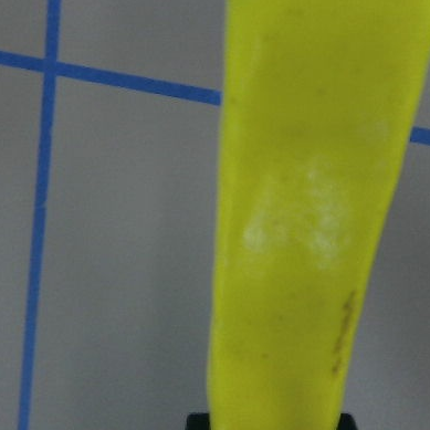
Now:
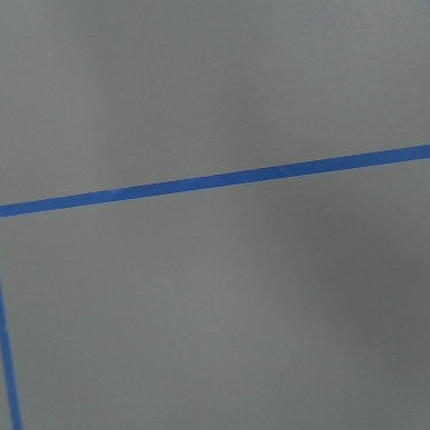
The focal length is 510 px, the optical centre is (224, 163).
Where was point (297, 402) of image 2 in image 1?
[386, 386]
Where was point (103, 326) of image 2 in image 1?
[197, 238]
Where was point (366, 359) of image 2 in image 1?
out of view
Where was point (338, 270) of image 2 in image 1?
out of view
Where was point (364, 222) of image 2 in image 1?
out of view
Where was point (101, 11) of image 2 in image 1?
out of view
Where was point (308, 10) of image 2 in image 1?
out of view
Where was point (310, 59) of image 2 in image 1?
out of view
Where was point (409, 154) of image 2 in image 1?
out of view
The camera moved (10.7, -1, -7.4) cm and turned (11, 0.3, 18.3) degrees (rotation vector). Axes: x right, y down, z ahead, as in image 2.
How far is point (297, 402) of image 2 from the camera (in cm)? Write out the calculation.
In image 1: (386, 386)
Lens distortion: small
With the camera's turn undone = (386, 386) rotated by (-11, -0.3, -18.3) degrees = (483, 441)
Parallax in x = 483 − 297 = 186 px
Pixels from centre = 483 − 224 = 259 px
Depth = (focal length × move right − pixels from centre × move ahead) ÷ parallax = (510 × 10.7 − 259 × (-7.4)) ÷ 186 = (5457 − (-1916.6)) ÷ 186 = 7373.6 ÷ 186 = 39.6 cm
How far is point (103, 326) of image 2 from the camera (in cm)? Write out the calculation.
In image 1: (197, 238)
Lens distortion: small
With the camera's turn undone = (197, 238) rotated by (-11, -0.3, -18.3) degrees = (235, 346)
Parallax in x = 235 − 103 = 132 px
Pixels from centre = 235 − 224 = 11 px
Depth = (focal length × move right − pixels from centre × move ahead) ÷ parallax = (510 × 10.7 − 11 × (-7.4)) ÷ 132 = (5457 − (-81.4)) ÷ 132 = 5538.4 ÷ 132 = 42.0 cm
